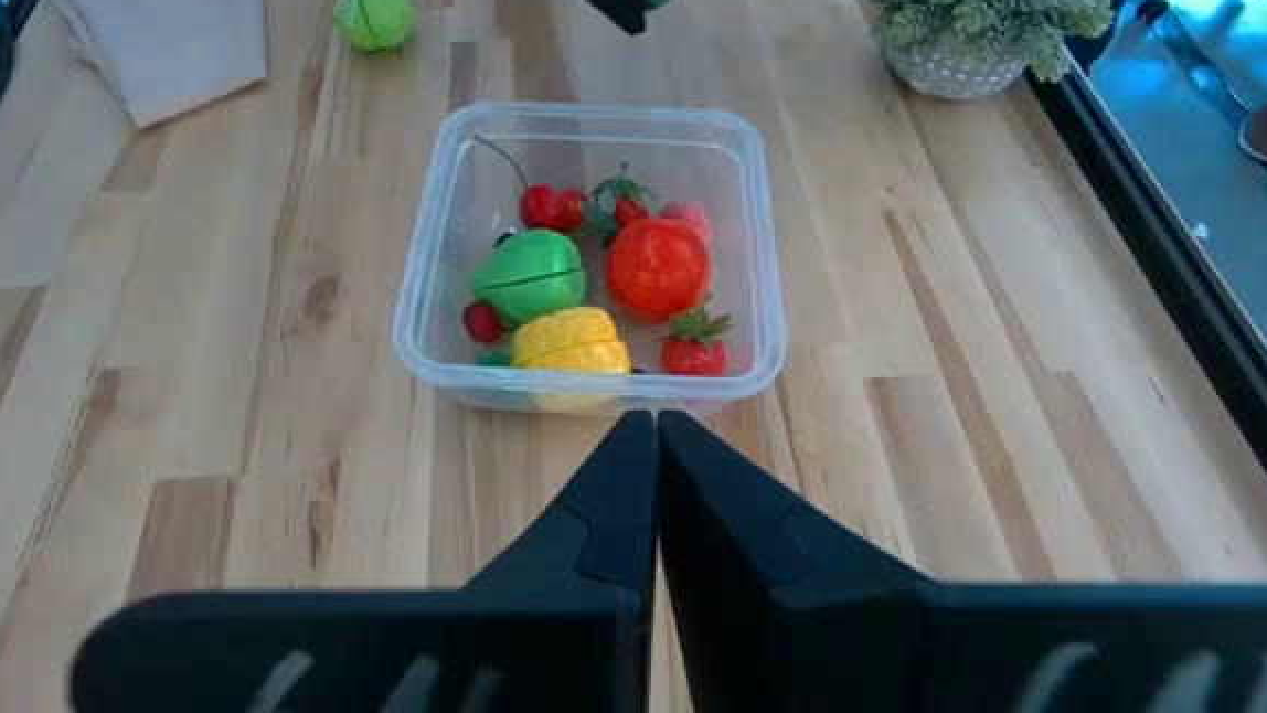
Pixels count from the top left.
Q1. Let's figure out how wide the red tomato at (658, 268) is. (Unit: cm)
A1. 5.4 centimetres.

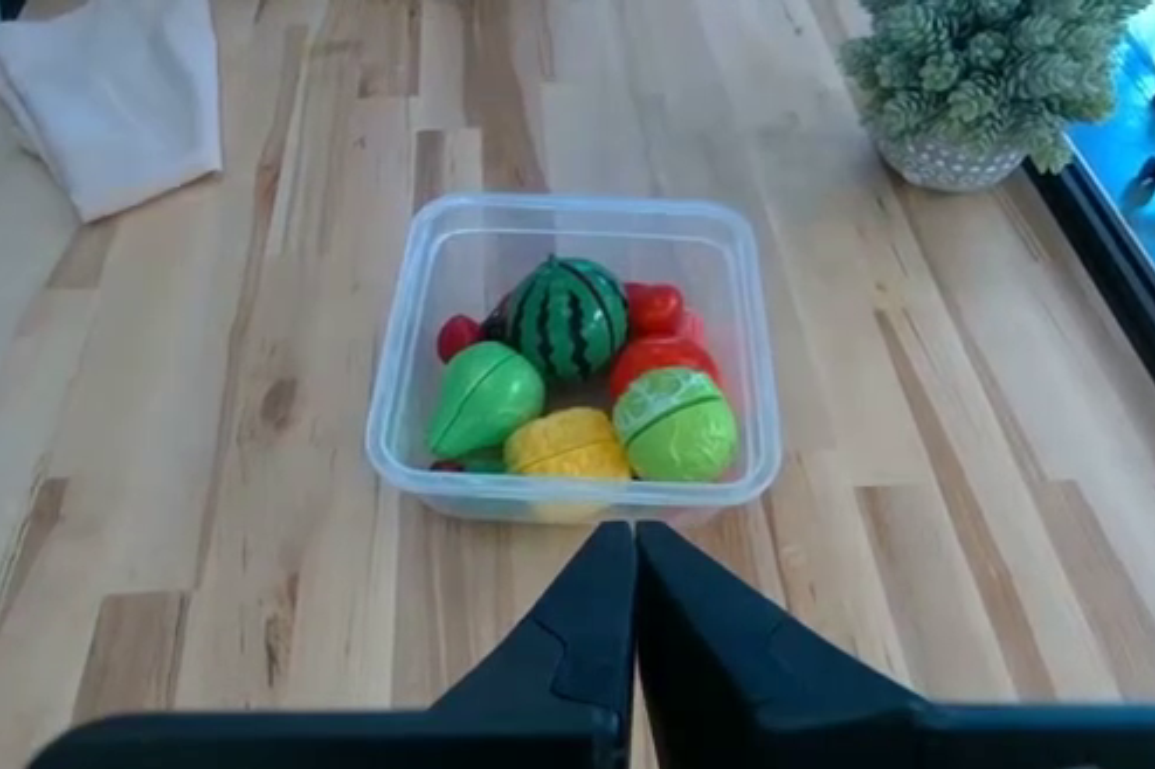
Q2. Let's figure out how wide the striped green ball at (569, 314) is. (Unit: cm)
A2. 6.0 centimetres.

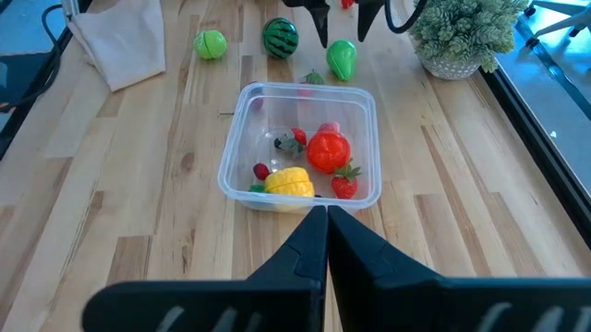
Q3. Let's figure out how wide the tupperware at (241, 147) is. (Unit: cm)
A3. 17.4 centimetres.

